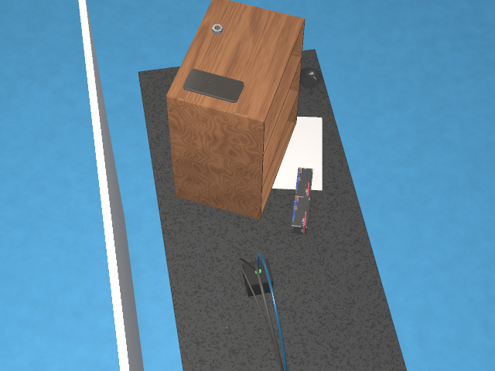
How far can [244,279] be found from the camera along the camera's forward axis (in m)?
2.816

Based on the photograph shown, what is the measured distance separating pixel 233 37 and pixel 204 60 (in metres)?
0.113

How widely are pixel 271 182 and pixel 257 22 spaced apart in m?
0.516

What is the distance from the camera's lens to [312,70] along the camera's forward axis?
3.243 m

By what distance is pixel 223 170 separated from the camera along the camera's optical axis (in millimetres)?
2784

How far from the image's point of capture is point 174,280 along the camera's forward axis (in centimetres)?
282.2

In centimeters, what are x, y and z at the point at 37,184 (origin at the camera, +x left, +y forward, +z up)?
(85.8, 405.6, 0.5)

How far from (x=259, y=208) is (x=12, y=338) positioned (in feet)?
4.250

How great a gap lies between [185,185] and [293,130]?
1.394 ft

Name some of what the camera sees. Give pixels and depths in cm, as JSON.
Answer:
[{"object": "bowl", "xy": [310, 77], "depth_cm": 324.2}]

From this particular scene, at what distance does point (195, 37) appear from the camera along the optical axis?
2.707m

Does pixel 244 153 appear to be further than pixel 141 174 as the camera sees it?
No

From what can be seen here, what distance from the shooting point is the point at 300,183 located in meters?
2.963

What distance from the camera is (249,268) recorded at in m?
2.768

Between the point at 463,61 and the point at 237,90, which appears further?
the point at 463,61

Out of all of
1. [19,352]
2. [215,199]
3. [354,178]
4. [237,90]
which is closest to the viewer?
[237,90]

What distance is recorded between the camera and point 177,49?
447.2cm

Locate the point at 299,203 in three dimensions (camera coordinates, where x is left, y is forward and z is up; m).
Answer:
(-0.154, 2.922, -0.054)
